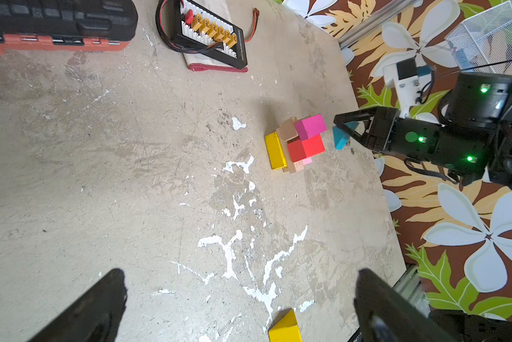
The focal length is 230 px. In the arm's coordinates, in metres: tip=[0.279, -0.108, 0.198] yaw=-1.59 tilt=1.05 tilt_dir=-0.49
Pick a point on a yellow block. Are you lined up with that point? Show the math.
Yellow block: pixel (284, 333)
Spot straight below the gripper: (117, 274)
Gap right in the picture ≈ 0.217 m
Gap up in the picture ≈ -0.073 m
Picture right, in the arm's axes = (cos(yaw), sin(yaw)) = (cos(-1.59), sin(-1.59)) = (-0.019, -1.000)
Picture up, in the arm's axes = (-sin(yaw), cos(yaw)) = (1.000, -0.019)
Move = gap right × picture right + gap up × picture up = 0.217 × (-0.019, -1.000) + (-0.073) × (1.000, -0.019) = (-0.077, -0.216) m
Target = tip + move = (0.279, -0.108) + (-0.077, -0.216) = (0.202, -0.324) m
Distance to move = √((-0.077)² + (-0.216)²) = 0.229 m
Lined up (within 0.02 m)? 0.229 ≥ 0.02, so no
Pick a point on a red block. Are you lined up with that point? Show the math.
Red block: pixel (305, 149)
Spot straight below the gripper: (117, 274)
Gap right in the picture ≈ 0.222 m
Gap up in the picture ≈ 0.158 m
Picture right, in the arm's axes = (cos(yaw), sin(yaw)) = (cos(-1.59), sin(-1.59)) = (-0.019, -1.000)
Picture up, in the arm's axes = (-sin(yaw), cos(yaw)) = (1.000, -0.019)
Move = gap right × picture right + gap up × picture up = 0.222 × (-0.019, -1.000) + 0.158 × (1.000, -0.019) = (0.154, -0.225) m
Target = tip + move = (0.279, -0.108) + (0.154, -0.225) = (0.433, -0.333) m
Distance to move = √(0.154² + (-0.225)²) = 0.273 m
Lined up (within 0.02 m)? 0.273 ≥ 0.02, so no
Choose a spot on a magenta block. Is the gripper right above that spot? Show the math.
Magenta block: pixel (310, 126)
Spot straight below the gripper: (117, 274)
Gap right in the picture ≈ 0.217 m
Gap up in the picture ≈ 0.188 m
Picture right, in the arm's axes = (cos(yaw), sin(yaw)) = (cos(-1.59), sin(-1.59)) = (-0.019, -1.000)
Picture up, in the arm's axes = (-sin(yaw), cos(yaw)) = (1.000, -0.019)
Move = gap right × picture right + gap up × picture up = 0.217 × (-0.019, -1.000) + 0.188 × (1.000, -0.019) = (0.184, -0.221) m
Target = tip + move = (0.279, -0.108) + (0.184, -0.221) = (0.463, -0.329) m
Distance to move = √(0.184² + (-0.221)²) = 0.288 m
Lined up (within 0.02 m)? 0.288 ≥ 0.02, so no
